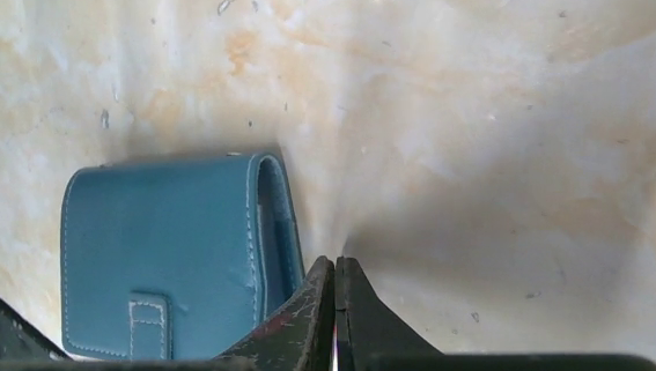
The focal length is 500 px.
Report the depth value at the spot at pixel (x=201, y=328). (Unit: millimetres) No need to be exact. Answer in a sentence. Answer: From where the picture was taken, the spot at pixel (x=201, y=328) is about 161 millimetres away.
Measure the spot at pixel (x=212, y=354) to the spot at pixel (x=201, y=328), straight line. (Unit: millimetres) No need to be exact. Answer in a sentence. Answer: The 3D distance between the spot at pixel (x=212, y=354) and the spot at pixel (x=201, y=328) comes to 9 millimetres.
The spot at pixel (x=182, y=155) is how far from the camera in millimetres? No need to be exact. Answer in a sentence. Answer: The distance from the camera to the spot at pixel (x=182, y=155) comes out to 188 millimetres.
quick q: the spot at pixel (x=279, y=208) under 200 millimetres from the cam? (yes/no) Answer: yes
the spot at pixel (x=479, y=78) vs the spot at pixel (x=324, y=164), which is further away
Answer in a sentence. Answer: Between the spot at pixel (x=479, y=78) and the spot at pixel (x=324, y=164), the more distant from the lens is the spot at pixel (x=324, y=164).
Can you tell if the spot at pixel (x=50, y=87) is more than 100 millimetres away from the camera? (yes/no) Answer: yes
